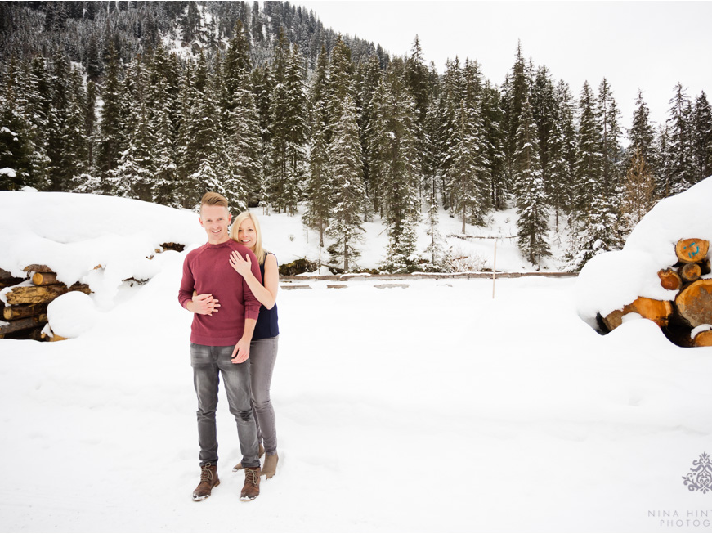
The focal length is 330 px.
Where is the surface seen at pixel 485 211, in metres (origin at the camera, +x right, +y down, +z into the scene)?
(10.70, -4.59, 26.90)

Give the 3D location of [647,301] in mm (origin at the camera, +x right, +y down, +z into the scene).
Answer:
(3598, 424, 3941)

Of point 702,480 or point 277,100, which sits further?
point 277,100

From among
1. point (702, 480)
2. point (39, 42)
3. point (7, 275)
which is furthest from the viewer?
point (39, 42)

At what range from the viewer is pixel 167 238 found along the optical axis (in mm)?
6719

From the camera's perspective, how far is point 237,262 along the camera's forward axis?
7.36 feet

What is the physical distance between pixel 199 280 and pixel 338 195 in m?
18.3

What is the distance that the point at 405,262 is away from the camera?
56.3 ft

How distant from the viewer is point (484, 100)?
2993 cm

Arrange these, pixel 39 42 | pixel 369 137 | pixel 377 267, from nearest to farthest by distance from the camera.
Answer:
pixel 377 267 < pixel 369 137 < pixel 39 42

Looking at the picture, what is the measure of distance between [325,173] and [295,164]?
274 inches

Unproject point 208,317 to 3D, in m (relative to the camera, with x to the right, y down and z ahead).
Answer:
(-1.02, 0.35, 2.35)

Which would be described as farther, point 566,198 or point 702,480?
point 566,198

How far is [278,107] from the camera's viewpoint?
2688cm

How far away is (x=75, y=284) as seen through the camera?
214 inches

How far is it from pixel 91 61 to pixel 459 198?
86.6 metres

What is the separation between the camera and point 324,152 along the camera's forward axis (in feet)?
71.2

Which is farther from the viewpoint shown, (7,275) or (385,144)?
(385,144)

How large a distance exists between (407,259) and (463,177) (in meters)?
10.8

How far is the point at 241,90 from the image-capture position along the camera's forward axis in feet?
79.1

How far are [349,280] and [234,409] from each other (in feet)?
20.6

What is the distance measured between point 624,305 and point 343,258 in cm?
1670

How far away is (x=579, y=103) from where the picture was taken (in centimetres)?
2862
